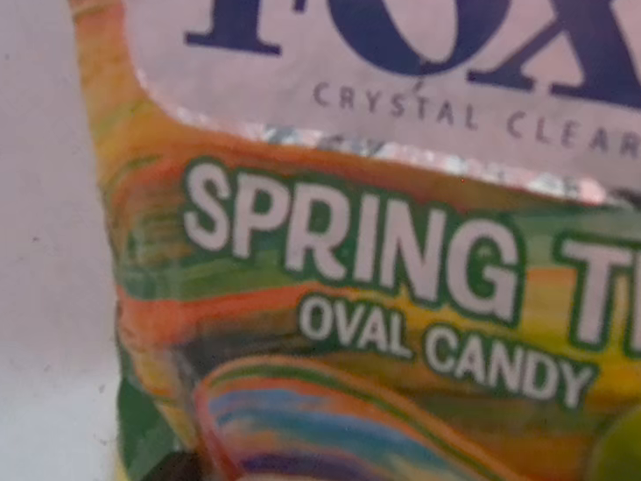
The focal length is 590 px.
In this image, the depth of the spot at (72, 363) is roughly 138 mm.
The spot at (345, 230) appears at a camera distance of 64 mm.
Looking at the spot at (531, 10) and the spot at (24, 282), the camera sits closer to the spot at (531, 10).
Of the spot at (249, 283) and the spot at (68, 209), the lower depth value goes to the spot at (249, 283).
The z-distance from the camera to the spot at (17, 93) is 123 mm.
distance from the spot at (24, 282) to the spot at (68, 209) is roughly 18 mm
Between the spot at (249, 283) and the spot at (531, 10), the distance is 41 mm.
